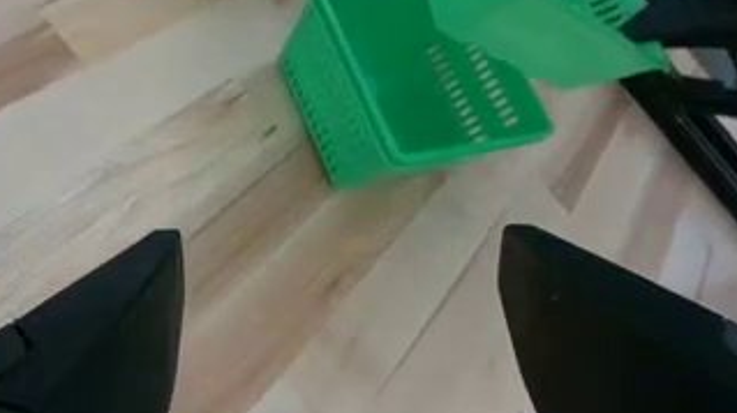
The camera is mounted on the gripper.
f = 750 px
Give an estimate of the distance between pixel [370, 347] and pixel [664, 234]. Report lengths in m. 0.355 m
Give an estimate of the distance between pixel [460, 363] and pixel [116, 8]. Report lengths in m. 0.272 m
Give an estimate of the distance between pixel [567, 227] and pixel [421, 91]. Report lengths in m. 0.150 m
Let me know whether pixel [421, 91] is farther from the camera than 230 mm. yep
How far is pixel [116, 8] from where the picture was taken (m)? 0.379 m
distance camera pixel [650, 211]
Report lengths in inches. 25.9 in
